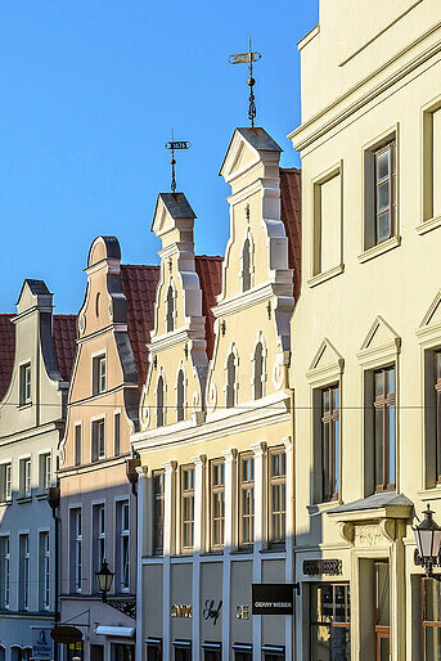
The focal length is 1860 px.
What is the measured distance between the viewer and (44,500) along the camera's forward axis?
2004 inches

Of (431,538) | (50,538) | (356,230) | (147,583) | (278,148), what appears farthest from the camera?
(50,538)

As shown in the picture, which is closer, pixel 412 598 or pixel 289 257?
pixel 412 598

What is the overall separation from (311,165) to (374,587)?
753 cm

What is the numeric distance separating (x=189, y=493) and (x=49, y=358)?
1430cm

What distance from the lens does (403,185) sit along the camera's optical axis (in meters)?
26.9

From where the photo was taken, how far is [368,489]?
28217 mm

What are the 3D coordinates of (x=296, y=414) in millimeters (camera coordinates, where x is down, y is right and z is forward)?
(1418, 1276, 31576)

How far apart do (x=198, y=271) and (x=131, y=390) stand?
153 inches

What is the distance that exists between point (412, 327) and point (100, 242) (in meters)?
21.3

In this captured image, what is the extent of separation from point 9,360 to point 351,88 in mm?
34102

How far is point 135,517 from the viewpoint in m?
42.0

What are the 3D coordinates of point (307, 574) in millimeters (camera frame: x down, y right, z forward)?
(3972, 1421, 30657)

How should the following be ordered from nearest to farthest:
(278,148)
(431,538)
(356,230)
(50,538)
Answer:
(431,538) → (356,230) → (278,148) → (50,538)

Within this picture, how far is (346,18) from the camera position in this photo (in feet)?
97.7

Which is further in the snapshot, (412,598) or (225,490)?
(225,490)

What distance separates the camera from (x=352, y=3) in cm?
2949

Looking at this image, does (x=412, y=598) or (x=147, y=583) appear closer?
(x=412, y=598)

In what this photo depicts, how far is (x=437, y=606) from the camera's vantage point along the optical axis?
82.5 feet

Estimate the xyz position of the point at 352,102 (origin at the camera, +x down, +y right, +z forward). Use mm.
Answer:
(-3572, 2073, 29118)

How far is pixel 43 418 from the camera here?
171 ft

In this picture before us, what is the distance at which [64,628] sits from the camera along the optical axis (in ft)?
138

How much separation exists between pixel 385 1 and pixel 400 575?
8.53 m
